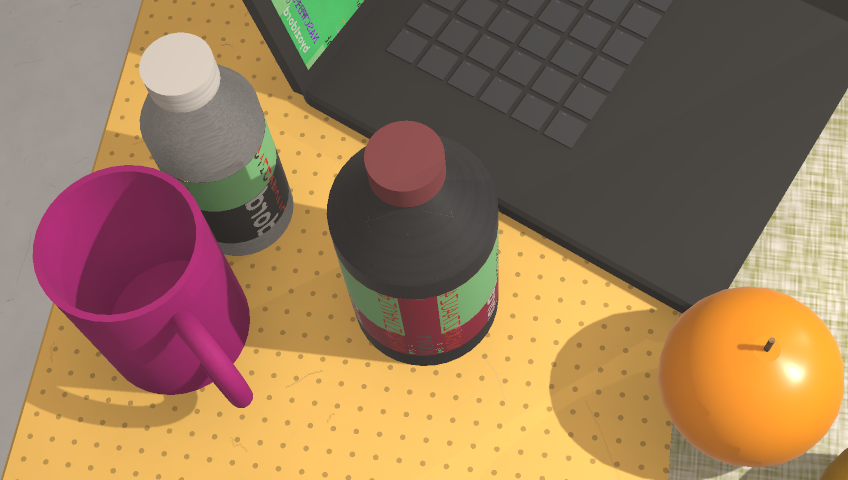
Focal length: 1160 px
Of the spot at pixel (x=74, y=314) and the spot at pixel (x=505, y=391), which lies nearer to the camera? spot at pixel (x=74, y=314)
Of the mug seen at (x=131, y=264) and the spot at pixel (x=401, y=174), which lies nearer to the camera? spot at pixel (x=401, y=174)
Of the bottle seen at (x=214, y=143) and the spot at pixel (x=702, y=103), which lies nearer to the camera? bottle seen at (x=214, y=143)
Of the spot at pixel (x=353, y=255) and the spot at pixel (x=277, y=168), which lies nearer to the camera? spot at pixel (x=353, y=255)
